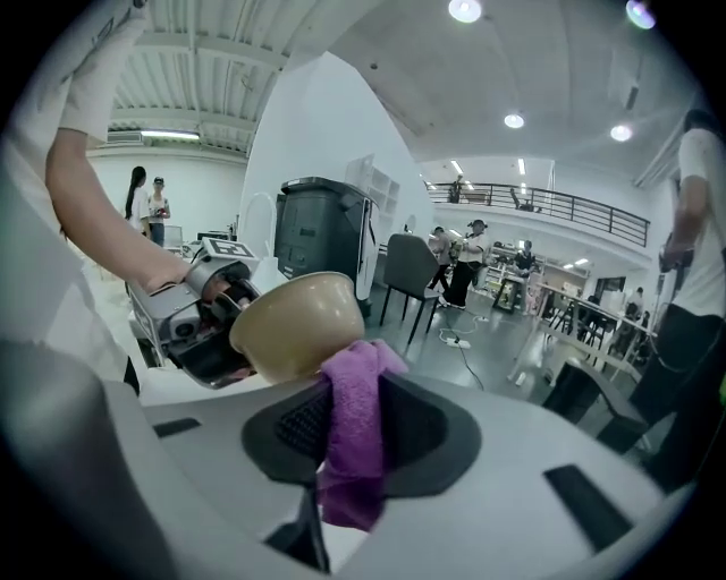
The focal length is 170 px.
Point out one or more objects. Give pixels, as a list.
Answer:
- cloth (354, 431)

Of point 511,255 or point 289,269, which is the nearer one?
point 289,269

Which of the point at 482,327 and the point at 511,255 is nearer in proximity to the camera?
the point at 482,327

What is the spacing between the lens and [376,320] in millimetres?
1541

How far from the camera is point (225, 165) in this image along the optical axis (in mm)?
2504

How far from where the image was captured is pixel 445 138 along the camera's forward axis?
4016mm

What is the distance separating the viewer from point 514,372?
3.196 feet

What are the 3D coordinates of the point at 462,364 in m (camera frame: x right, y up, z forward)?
(0.712, -0.561, 1.066)

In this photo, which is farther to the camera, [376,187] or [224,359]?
[376,187]

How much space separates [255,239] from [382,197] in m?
1.93

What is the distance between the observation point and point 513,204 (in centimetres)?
349.8

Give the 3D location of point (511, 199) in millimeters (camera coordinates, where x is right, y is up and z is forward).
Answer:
(4082, 2385, 3544)

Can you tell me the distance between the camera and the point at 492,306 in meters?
2.90

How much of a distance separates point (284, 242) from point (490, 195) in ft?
17.64

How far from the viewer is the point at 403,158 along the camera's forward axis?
256.3 centimetres

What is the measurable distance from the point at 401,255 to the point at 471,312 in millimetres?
1889

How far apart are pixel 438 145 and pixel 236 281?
669.4 cm

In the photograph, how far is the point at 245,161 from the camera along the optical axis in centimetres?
272.7
